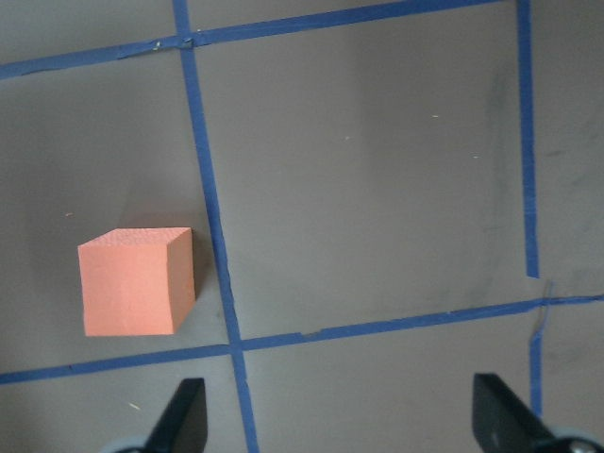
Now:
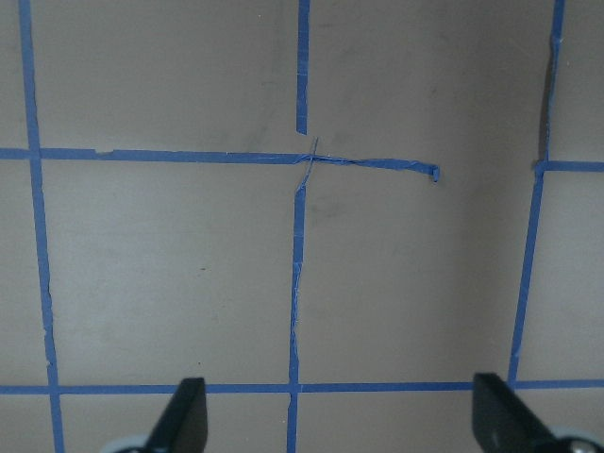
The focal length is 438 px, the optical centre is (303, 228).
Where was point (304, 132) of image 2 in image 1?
[536, 275]
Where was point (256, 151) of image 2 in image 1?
[481, 305]
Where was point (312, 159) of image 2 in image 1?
[548, 304]
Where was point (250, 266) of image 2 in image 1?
hidden
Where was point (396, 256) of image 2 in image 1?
out of view
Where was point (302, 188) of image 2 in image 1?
[537, 336]
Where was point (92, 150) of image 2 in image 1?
[298, 333]
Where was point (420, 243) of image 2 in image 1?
out of view
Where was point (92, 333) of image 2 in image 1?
out of view
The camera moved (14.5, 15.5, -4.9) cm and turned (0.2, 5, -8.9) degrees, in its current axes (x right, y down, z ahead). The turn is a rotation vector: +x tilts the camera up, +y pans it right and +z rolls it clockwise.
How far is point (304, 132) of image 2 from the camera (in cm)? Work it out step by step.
Match in image 1: (536, 275)
Lens distortion: small
Corrected for the turn = (536, 275) rotated by (-0.2, -5, 8.9) degrees = (480, 306)
Shift in x = 480 - 304 = 176 px
Pixels from centre = 480 - 303 = 177 px
Depth = (focal length * move right - pixels from centre * move ahead) / shift = (438 * 14.5 - 177 * (-4.9)) / 176 = (6351 - (-867.3)) / 176 = 7218.3 / 176 = 41.0 cm
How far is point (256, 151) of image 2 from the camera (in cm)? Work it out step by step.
Match in image 1: (481, 305)
Lens distortion: small
Corrected for the turn = (481, 305) rotated by (-0.2, -5, 8.9) degrees = (425, 327)
Shift in y = 327 - 151 = 176 px
Pixels from centre = 327 - 228 = 99 px
Depth = (focal length * move down - pixels from centre * move ahead) / shift = (438 * 15.5 - 99 * (-4.9)) / 176 = (6789 - (-485.1)) / 176 = 7274.1 / 176 = 41.3 cm
